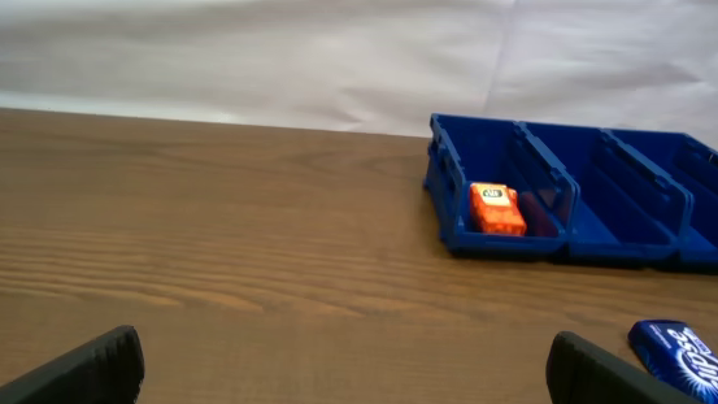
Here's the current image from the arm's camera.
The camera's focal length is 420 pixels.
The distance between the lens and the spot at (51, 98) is 568 millimeters.
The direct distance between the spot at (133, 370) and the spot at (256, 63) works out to 524 millimeters.
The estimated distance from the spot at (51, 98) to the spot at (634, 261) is 737 millimeters.
